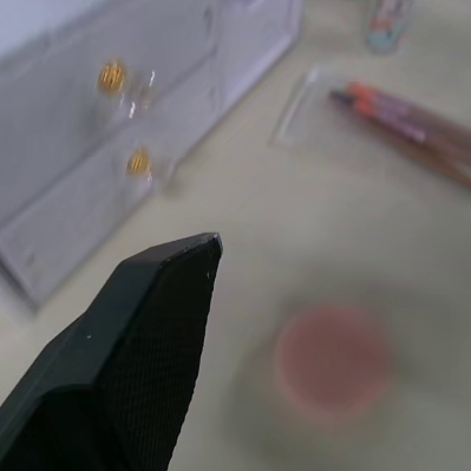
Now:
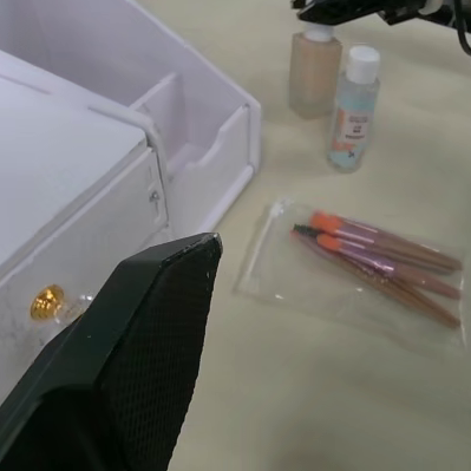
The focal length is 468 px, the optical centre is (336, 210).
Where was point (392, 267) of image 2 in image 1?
[423, 137]
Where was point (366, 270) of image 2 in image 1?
[398, 138]
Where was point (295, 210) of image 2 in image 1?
[332, 80]
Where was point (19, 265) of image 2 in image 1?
[93, 23]
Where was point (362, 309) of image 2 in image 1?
[392, 169]
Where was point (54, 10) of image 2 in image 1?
out of view
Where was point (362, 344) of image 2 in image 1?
[391, 197]
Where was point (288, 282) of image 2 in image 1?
[322, 139]
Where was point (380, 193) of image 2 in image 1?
[415, 76]
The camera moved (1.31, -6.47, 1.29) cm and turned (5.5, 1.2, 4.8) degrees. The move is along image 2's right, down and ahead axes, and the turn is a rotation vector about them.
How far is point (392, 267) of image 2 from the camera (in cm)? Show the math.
Same point in image 1: (423, 137)
Lens distortion: small
With the camera's turn undone = (423, 137) rotated by (-5.5, -1.2, -4.8) degrees = (408, 176)
Shift in y = 176 − 267 = -91 px
Pixels from centre = 176 − 210 = -34 px
Depth = (focal length × move down − pixels from centre × move ahead) / shift = (468 × (-6.47) − (-34) × 1.29) / (-91) = (-3027.96 − (-43.86)) / (-91) = -2984.1 / (-91) = 32.8 cm
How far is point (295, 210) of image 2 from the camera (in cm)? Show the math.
Same point in image 1: (332, 80)
Lens distortion: small
With the camera's turn undone = (332, 80) rotated by (-5.5, -1.2, -4.8) degrees = (314, 128)
Shift in y = 128 − 210 = -82 px
Pixels from centre = 128 − 210 = -82 px
Depth = (focal length × move down − pixels from centre × move ahead) / shift = (468 × (-6.47) − (-82) × 1.29) / (-82) = (-3027.96 − (-105.78)) / (-82) = -2922.18 / (-82) = 35.6 cm
